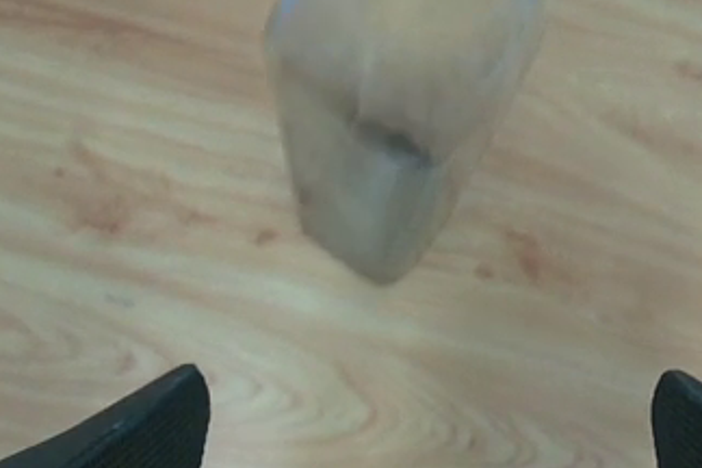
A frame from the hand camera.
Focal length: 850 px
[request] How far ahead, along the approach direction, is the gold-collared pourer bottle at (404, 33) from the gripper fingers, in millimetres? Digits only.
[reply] 64
